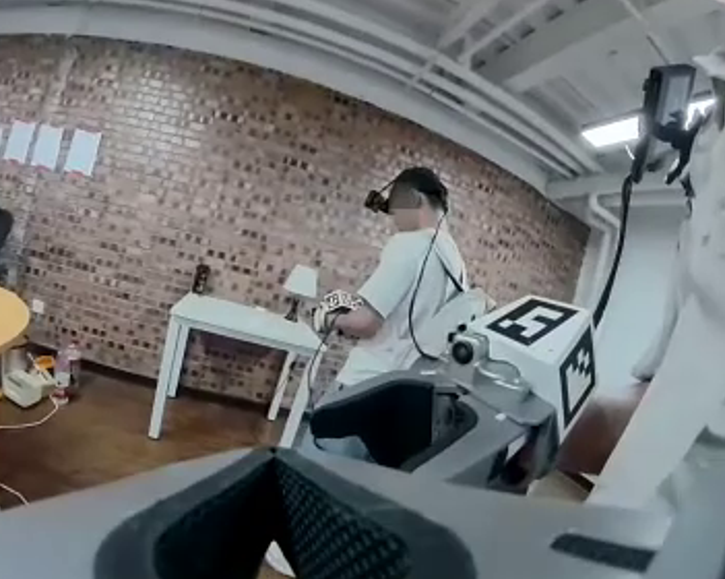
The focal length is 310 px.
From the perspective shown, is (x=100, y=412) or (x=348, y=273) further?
(x=348, y=273)

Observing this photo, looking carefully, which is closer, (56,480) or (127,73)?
(56,480)

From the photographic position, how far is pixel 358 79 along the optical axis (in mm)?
2023

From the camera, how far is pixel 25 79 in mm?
1104

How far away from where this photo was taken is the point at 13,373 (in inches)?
38.27

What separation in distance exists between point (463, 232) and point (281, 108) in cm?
158.6

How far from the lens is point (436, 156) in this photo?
231.1 cm

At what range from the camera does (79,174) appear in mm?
1393

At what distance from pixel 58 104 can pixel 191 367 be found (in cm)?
207.5

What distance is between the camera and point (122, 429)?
1248 mm

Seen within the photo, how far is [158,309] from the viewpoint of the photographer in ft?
5.596

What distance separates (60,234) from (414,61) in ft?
8.350

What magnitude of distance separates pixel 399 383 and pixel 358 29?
6.990ft

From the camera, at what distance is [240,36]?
5.508ft

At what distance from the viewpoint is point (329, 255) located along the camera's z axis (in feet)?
6.858

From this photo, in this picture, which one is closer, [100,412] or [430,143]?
[100,412]

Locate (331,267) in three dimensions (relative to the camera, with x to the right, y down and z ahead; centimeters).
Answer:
(-20.4, -14.7, 210.6)

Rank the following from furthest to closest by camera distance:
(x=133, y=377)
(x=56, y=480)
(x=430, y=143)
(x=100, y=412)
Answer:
(x=430, y=143) > (x=133, y=377) > (x=100, y=412) > (x=56, y=480)

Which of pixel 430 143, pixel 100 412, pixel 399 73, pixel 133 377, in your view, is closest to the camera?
pixel 100 412

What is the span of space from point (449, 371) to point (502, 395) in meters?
0.048

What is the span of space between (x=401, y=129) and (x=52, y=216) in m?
2.493

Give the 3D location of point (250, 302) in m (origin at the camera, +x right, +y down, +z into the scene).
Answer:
(-0.718, 0.086, 1.935)

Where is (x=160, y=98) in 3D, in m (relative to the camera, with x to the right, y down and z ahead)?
(-1.212, -1.279, 1.547)
